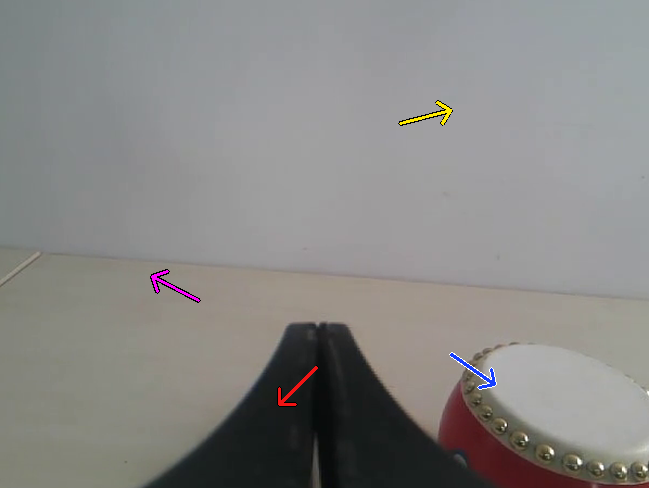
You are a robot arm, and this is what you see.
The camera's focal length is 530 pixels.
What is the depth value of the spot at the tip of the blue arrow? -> roughly 34.4 centimeters
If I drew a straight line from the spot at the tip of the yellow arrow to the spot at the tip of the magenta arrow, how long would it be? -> roughly 40.5 centimeters
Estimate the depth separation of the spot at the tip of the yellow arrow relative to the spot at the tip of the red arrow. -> roughly 50.4 centimeters
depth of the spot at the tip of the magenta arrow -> roughly 65.9 centimeters
